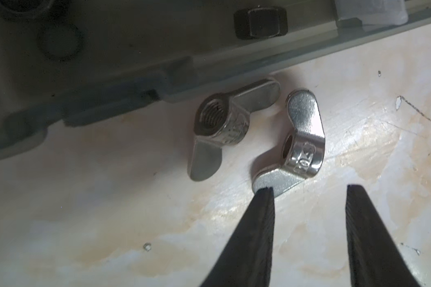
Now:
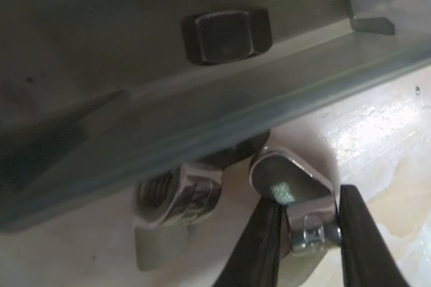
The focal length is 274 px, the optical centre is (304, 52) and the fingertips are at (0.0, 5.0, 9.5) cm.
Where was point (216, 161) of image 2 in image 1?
[247, 107]
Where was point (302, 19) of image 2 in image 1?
[305, 19]
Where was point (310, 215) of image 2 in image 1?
[308, 143]
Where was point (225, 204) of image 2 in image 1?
[246, 142]
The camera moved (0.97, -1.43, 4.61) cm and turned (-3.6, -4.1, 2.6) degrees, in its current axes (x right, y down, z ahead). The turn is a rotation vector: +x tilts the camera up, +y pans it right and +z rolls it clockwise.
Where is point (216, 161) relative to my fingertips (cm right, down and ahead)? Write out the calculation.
In image 1: (247, 107)
Lens distortion: small
Without the rotation = (247, 107) rotated by (3.6, 4.1, -2.6) degrees = (270, 91)
Parallax in y = 91 − 161 = -70 px
Pixels from centre = 91 − 52 = 39 px
Depth = (focal length × move down − pixels from centre × move ahead) ÷ parallax = (274 × (-1.43) − 39 × 4.61) ÷ (-70) = (-391.82 − 179.79) ÷ (-70) = -571.61 ÷ (-70) = 8.2 cm
Right of the camera ≈ -2.6 cm
Down from the camera ≈ 3.0 cm
From the fingertips = (right, down, depth) − fingertips = (-2.6, 3.0, 8.2) − (0.0, 5.0, 9.5) = (-2.6, -2.0, -1.3) cm
Between the fingers? no
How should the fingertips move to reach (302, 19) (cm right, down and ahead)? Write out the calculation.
In image 1: (305, 19)
Lens distortion: small
Without the rotation = (305, 19) rotated by (3.6, 4.1, -2.6) degrees = (323, 1)
Parallax in x = 323 − 302 = 21 px
Pixels from centre = 323 − 304 = 19 px
Depth = (focal length × move right − pixels from centre × move ahead) ÷ parallax = (274 × 0.97 − 19 × 4.61) ÷ 21 = (265.78 − 87.59) ÷ 21 = 178.19 ÷ 21 = 8.5 cm
Right of the camera = (x − centre x) × depth ÷ focal length = (302 − 304) × 8.5 ÷ 274 = -0.1 cm
Down from the camera = (y − centre y) × depth ÷ focal length = (19 − 52) × 8.5 ÷ 274 = -1.0 cm
From the fingertips = (right, down, depth) − fingertips = (-0.1, -1.0, 8.5) − (0.0, 5.0, 9.5) = (-0.1, -6.0, -1.0) cm
Between the fingers? no
